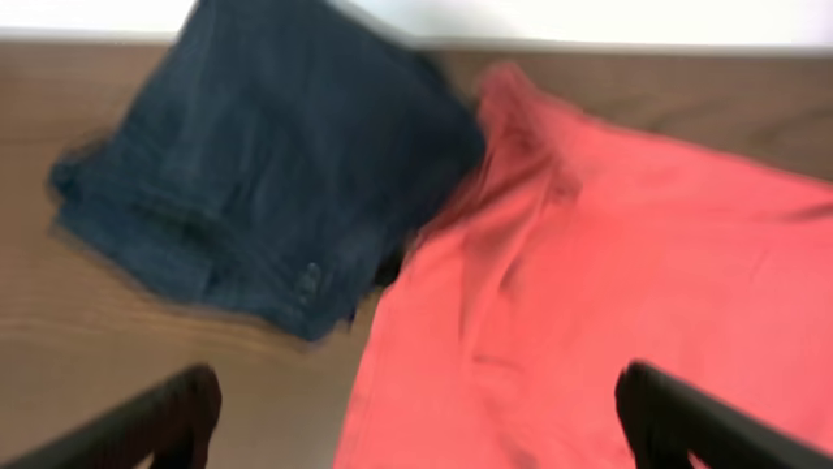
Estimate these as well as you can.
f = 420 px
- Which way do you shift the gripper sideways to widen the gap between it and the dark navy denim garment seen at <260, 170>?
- right
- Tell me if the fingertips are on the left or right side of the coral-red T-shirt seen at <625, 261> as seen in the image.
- left
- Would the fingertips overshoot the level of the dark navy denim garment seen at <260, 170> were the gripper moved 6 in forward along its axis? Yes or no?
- no
